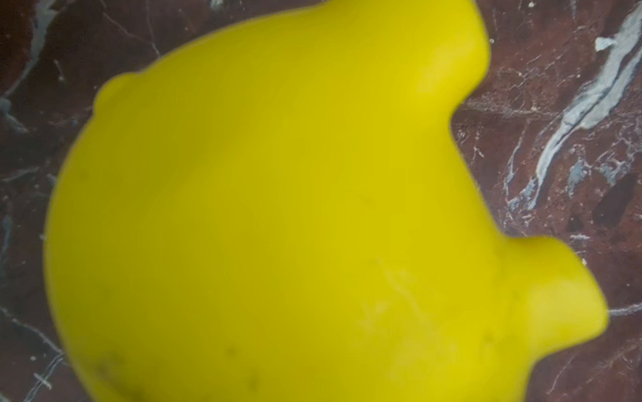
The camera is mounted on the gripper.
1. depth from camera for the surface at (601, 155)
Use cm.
15.7 centimetres
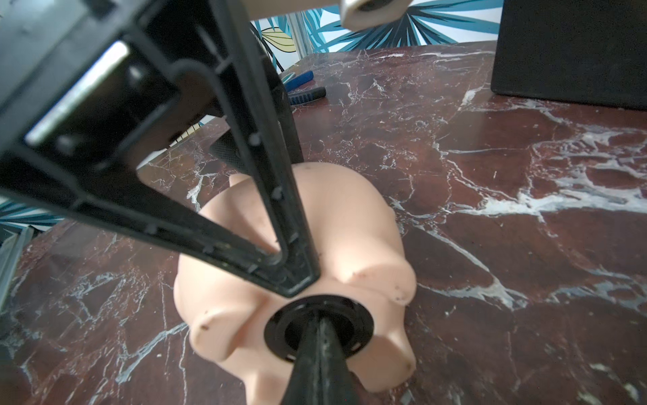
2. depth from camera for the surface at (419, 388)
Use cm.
12.0 centimetres
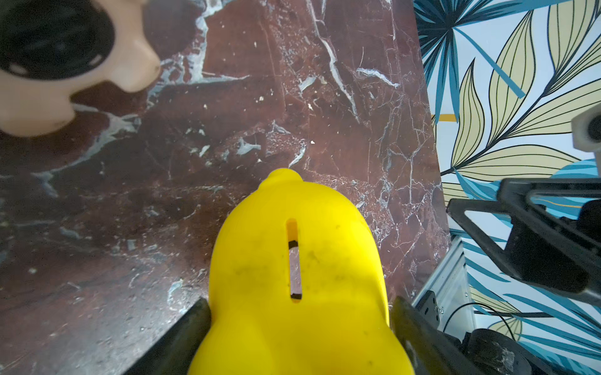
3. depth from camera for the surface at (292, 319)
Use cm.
8.1 centimetres
